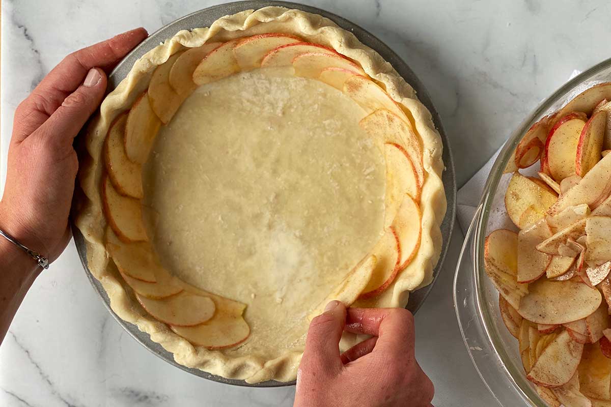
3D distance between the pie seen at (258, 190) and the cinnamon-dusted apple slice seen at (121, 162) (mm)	92
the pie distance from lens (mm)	542
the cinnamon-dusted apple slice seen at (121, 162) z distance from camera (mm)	525
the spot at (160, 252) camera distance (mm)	546
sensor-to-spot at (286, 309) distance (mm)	541
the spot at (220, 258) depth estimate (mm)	544
